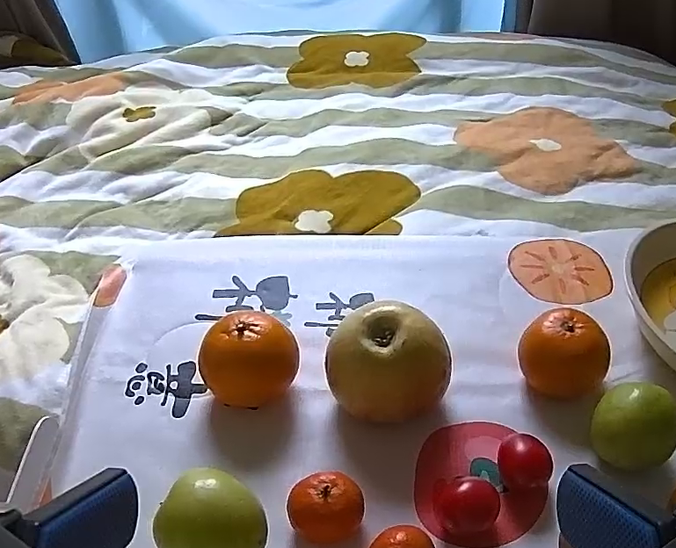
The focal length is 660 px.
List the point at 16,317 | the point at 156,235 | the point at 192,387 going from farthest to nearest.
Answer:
the point at 156,235, the point at 16,317, the point at 192,387

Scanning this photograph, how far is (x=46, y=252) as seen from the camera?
892 mm

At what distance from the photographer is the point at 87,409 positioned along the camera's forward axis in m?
0.402

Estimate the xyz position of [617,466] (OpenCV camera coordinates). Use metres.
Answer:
(0.160, 0.108, 0.340)

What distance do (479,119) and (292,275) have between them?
0.715 metres

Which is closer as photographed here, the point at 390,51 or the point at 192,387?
the point at 192,387

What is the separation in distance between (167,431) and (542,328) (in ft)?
0.793

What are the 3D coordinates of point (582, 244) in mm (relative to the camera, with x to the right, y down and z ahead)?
(205, -27, 525)

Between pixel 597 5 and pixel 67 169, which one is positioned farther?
pixel 597 5

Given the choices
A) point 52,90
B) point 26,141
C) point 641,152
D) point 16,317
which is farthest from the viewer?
point 52,90

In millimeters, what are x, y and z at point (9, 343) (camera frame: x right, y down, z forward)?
(-401, 79, 726)

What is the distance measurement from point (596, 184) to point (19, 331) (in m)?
0.840

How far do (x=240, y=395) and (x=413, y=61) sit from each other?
41.51 inches

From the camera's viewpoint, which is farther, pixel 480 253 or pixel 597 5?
pixel 597 5

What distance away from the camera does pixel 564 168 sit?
3.202ft

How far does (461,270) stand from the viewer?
1.654ft

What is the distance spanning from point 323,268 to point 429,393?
0.171 meters

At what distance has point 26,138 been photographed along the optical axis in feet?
3.655

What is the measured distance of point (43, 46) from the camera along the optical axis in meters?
1.617

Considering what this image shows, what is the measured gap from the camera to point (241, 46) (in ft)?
4.515

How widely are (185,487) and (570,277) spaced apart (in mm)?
335

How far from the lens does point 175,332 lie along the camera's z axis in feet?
1.508

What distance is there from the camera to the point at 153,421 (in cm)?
39.7
